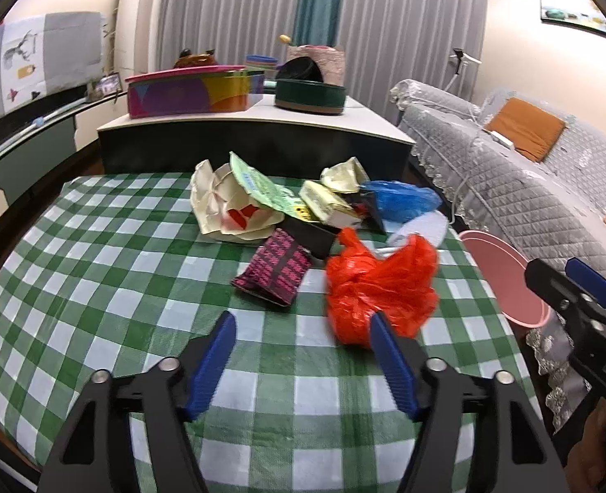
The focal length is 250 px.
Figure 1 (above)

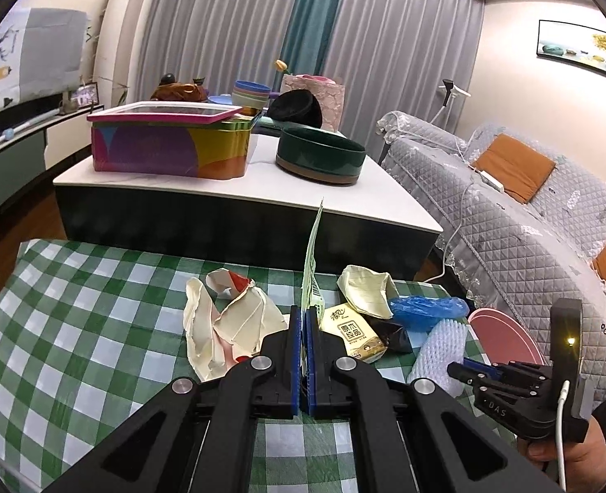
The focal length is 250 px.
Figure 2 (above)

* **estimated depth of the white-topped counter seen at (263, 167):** 14.5 inches
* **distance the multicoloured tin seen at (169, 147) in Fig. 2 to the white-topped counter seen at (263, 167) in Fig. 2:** 5.9 inches
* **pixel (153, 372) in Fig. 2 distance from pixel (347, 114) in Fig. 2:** 85.3 inches
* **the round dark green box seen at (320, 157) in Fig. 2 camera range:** 13.3 inches
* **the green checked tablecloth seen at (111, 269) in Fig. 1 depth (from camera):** 8.5 inches
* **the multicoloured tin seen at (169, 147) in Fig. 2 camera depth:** 10.3 inches
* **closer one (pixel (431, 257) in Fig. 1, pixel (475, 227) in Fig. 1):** pixel (431, 257) in Fig. 1
